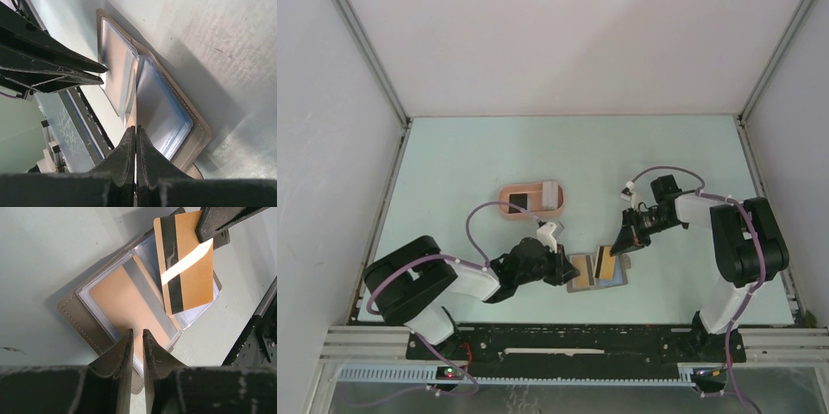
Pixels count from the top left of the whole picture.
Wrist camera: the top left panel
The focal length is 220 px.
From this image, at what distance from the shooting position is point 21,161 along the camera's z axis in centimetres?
181.9

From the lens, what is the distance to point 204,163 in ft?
0.53

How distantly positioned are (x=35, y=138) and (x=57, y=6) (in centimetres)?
162.7

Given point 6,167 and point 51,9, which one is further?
point 6,167

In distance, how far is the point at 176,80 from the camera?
0.16m

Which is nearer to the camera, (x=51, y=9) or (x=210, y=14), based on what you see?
(x=210, y=14)

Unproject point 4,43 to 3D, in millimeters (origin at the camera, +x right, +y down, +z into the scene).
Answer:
(-124, -55, 201)

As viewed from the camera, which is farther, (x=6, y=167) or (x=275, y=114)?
(x=6, y=167)

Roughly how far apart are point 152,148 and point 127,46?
0.344 feet

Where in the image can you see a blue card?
(171, 126)

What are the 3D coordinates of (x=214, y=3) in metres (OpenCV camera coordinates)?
(0.040, -0.053, 0.115)

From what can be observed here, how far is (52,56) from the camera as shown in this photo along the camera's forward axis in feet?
0.70

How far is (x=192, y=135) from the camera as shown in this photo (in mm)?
147

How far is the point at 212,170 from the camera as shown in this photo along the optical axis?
156mm

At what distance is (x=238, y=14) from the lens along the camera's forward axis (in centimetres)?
10.6

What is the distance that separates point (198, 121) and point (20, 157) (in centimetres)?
198.1

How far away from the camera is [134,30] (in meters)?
0.18

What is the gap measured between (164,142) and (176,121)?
2.8 centimetres
